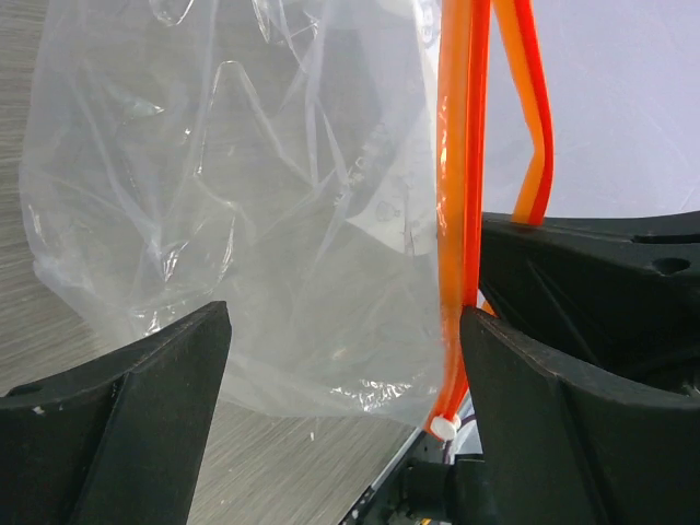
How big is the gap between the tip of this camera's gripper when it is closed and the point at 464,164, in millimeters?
63

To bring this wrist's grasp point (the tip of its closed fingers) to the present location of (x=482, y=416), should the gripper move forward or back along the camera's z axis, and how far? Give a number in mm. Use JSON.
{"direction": "back", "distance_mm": 26}

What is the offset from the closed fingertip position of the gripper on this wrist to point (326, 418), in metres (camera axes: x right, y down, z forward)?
(-0.023, 0.147, 0.307)

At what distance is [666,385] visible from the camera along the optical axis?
5.20 inches

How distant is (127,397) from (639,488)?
0.086m

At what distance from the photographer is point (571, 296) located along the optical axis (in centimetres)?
15.3

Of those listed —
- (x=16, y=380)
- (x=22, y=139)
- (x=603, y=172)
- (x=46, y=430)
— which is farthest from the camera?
(x=603, y=172)

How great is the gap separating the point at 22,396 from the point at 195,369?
0.048 m

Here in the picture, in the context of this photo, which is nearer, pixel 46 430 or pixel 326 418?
pixel 46 430

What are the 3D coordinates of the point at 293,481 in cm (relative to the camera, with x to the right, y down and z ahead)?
(-5.4, 20.7, 40.5)

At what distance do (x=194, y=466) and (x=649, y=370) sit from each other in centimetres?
14.2

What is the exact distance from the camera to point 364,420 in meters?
0.502

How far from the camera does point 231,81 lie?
0.409 m

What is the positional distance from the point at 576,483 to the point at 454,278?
0.082m

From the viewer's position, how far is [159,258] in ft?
1.110

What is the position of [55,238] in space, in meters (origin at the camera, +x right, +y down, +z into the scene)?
(-0.203, -0.018, 0.291)

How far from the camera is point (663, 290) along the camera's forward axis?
0.423ft

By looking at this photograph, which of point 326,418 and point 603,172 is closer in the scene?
point 326,418

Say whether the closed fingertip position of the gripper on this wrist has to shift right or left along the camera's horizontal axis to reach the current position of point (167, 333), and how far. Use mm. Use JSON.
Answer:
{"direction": "left", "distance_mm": 45}

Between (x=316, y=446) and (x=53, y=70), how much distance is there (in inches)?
15.63

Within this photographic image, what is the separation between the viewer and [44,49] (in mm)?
308

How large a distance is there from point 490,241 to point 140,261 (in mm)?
272

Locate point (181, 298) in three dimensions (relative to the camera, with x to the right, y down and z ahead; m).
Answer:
(-0.138, 0.027, 0.349)

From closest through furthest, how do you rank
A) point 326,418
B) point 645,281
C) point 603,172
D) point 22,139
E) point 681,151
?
1. point 645,281
2. point 22,139
3. point 326,418
4. point 681,151
5. point 603,172

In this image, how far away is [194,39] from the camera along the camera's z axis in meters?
0.387

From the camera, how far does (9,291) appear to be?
265 millimetres

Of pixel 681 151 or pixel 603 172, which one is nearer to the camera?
pixel 681 151
